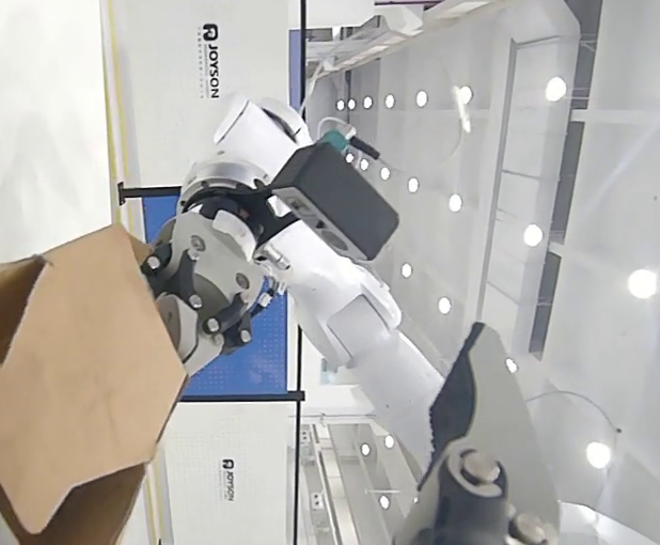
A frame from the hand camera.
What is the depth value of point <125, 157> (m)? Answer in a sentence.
Point <125, 157> has a depth from the camera of 2.950 metres.
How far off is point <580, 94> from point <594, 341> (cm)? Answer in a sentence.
From point <594, 341> to point <580, 94> it is 212.7 centimetres.
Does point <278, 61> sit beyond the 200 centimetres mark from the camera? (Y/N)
Y.
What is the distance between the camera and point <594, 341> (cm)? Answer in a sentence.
The distance from the camera to point <594, 341> is 489.6 centimetres.
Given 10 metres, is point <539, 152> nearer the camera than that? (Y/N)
Y.
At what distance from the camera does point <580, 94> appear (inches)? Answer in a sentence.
The camera is separated from point <580, 94> by 196.8 inches.
